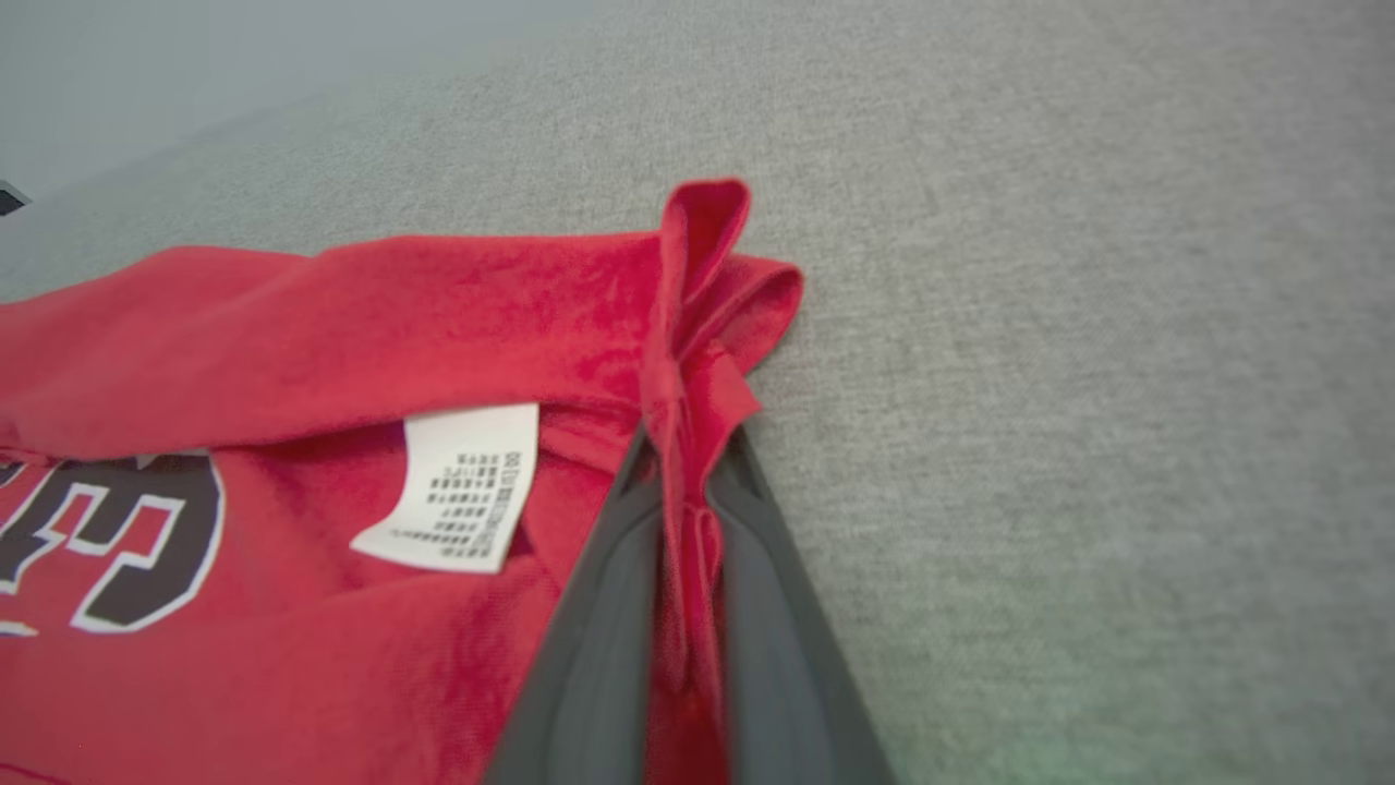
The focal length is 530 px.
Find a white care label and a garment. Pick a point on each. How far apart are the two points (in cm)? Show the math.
White care label: pixel (448, 527), depth ~ 9.6 cm
Garment: pixel (317, 663), depth ~ 8.3 cm
Offset in the image plane ~ 2.5 cm
Depth offset = 9.6 - 8.3 = 1.3 cm
Distance = sqrt(offset in the image plane**2 + depth offset**2) = sqrt(2.5**2 + 1.3**2) = 2.8 cm
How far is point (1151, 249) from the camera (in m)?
0.10
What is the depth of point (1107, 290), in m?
0.10
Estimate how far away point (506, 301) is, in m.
0.11
